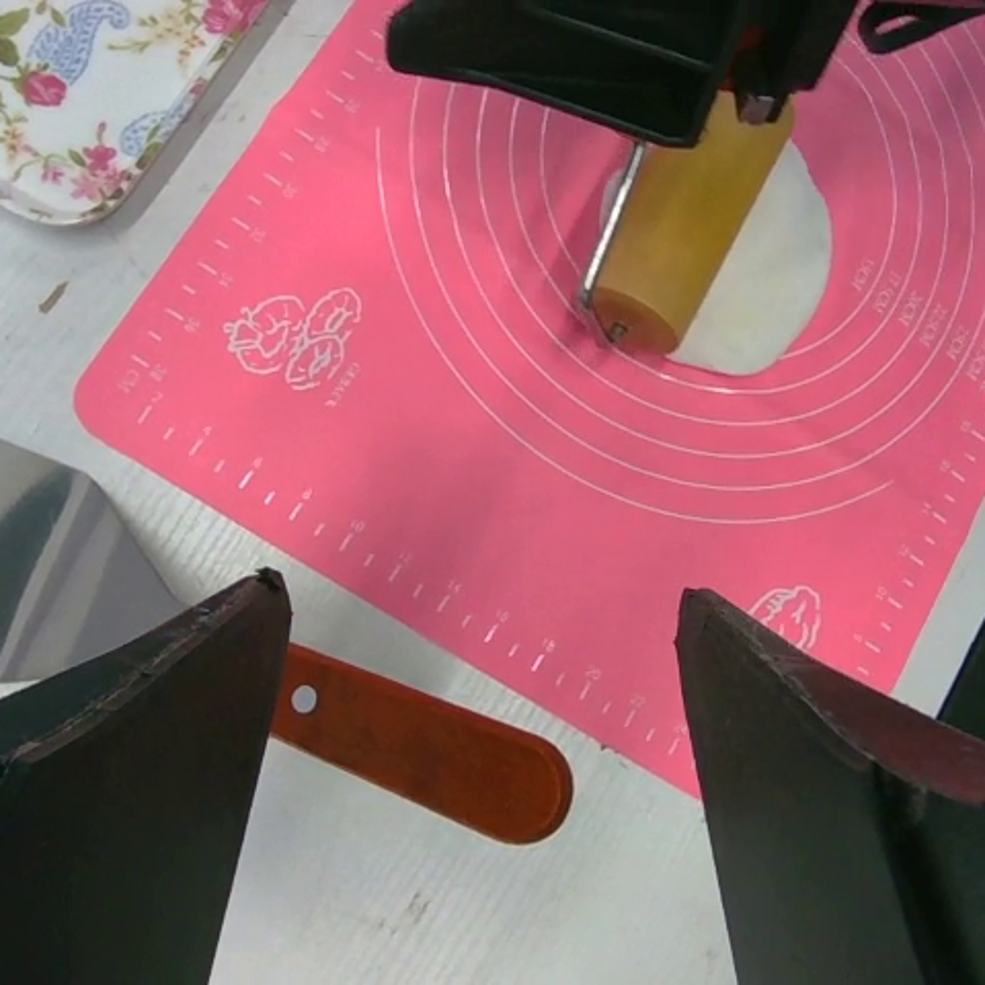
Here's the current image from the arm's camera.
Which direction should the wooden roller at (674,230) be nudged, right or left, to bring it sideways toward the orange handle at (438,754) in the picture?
left
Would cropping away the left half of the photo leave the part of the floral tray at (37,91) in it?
no
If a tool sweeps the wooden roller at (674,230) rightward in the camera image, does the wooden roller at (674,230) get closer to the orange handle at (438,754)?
no
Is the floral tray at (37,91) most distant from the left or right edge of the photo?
right
